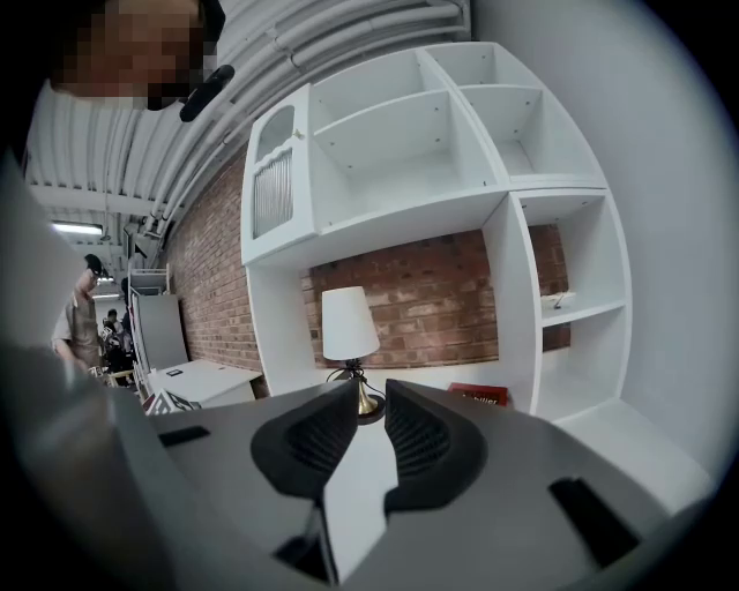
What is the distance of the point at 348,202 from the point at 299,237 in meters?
0.284

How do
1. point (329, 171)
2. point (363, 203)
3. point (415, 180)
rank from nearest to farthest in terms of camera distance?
point (329, 171) < point (415, 180) < point (363, 203)

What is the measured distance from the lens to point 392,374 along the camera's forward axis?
1.937ft

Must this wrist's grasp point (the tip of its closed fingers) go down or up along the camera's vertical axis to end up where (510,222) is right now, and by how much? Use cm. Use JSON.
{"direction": "up", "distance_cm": 20.1}

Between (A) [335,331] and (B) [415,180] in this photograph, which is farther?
(B) [415,180]

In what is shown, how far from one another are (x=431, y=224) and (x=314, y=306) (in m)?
0.600

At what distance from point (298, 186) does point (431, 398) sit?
0.496 m

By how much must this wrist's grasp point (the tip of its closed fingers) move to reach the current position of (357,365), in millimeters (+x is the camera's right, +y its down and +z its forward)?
(-36, 149, 368)

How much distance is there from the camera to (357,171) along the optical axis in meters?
0.583

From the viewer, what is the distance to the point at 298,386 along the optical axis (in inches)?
23.19

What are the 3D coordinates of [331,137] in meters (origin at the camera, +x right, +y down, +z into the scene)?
(-0.120, -0.465, 0.408)

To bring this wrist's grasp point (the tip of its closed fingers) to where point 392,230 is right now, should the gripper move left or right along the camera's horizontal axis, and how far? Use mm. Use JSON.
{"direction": "right", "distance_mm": 57}

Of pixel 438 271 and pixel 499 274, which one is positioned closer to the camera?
pixel 499 274

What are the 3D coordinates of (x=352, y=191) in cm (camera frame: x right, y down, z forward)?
(-7.6, -39.9, 61.3)

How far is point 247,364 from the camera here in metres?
1.013

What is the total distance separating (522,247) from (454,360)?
0.465 meters

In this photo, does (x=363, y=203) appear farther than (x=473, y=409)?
Yes

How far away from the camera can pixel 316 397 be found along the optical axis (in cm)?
7.8

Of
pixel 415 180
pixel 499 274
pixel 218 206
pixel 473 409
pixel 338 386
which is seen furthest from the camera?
pixel 218 206

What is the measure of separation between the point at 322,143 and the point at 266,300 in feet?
1.748

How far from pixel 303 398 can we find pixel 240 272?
124.4 cm

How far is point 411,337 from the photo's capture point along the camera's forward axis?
0.639 meters

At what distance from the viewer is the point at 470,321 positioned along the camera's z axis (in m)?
0.566

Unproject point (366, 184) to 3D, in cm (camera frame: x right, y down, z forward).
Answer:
(-2.2, -41.9, 59.6)

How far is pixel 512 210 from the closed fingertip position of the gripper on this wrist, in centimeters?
38.8

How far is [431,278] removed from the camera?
1.987ft

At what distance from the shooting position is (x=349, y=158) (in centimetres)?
51.5
